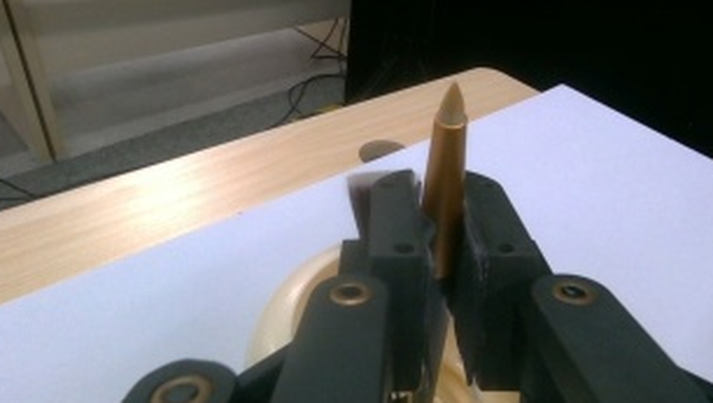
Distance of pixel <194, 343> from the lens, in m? 0.251 meters.
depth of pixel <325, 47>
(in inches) 78.4 inches.
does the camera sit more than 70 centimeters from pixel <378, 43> Yep.
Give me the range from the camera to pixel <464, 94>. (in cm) 54.3 centimeters.
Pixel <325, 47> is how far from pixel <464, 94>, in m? 1.549 meters.
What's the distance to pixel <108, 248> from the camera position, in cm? 32.0 centimeters.
